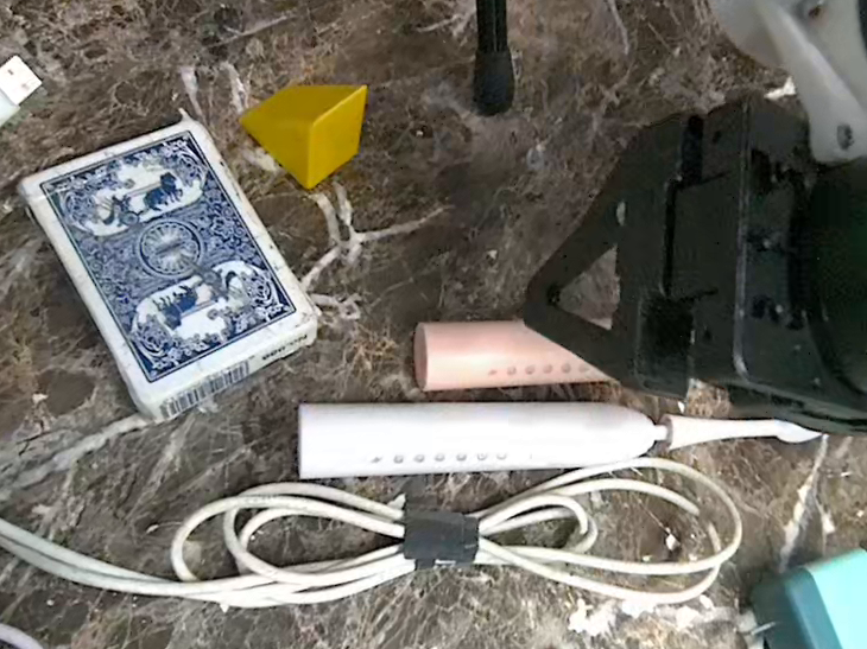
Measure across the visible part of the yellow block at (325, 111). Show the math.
Actual span ≈ 4.4 cm
Endpoints: (273, 157), (356, 85)
Apparent span = √((356 - 273)² + (157 - 85)²) = 110 px
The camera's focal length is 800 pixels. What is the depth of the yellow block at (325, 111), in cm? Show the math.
Distance from the camera = focal length × actual span / apparent span = 800 × 4.4 / 110 = 32.0 cm
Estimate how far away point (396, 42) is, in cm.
36.9
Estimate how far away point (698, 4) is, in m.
0.439
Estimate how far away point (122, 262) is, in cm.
27.7
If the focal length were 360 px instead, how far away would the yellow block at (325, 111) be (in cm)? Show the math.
Distance from the camera = focal length × actual span / apparent span = 360 × 4.4 / 110 = 14.4 cm
